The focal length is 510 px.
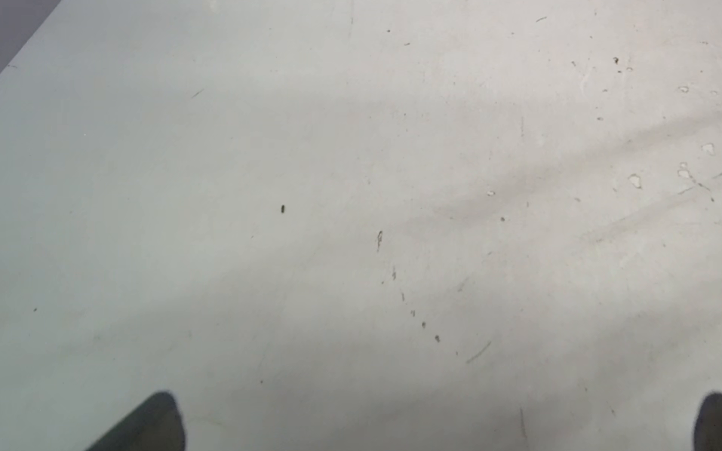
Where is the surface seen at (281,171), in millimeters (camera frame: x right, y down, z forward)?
(-30, -22, 211)

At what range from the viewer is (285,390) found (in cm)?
16.9

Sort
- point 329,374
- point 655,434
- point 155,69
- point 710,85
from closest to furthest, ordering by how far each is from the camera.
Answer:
1. point 655,434
2. point 329,374
3. point 710,85
4. point 155,69

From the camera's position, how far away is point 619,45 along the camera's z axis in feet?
0.69

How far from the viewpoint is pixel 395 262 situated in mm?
181

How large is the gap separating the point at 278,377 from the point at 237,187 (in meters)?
0.07

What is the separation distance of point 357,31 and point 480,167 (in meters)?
0.10

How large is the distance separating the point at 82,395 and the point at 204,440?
0.04 m

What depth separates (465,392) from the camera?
6.17 inches

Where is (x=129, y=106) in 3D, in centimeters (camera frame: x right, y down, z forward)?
(-10.2, -5.3, 24.6)

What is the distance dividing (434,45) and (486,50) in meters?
0.03

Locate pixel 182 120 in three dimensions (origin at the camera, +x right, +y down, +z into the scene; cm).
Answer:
(-7.6, -4.5, 23.5)

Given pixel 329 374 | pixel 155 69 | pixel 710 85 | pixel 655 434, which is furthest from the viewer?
pixel 155 69

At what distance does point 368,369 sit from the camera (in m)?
0.17

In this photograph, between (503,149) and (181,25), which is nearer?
(503,149)

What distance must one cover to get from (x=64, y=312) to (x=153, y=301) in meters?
0.03

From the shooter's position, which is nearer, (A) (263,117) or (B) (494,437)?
(B) (494,437)

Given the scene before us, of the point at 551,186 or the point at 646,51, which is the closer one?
the point at 551,186

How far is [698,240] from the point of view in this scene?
0.528 feet

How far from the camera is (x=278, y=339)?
17.7cm

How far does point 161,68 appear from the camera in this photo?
0.26m

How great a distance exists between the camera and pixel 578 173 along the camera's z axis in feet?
0.60

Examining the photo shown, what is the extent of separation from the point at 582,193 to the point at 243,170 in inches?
5.24
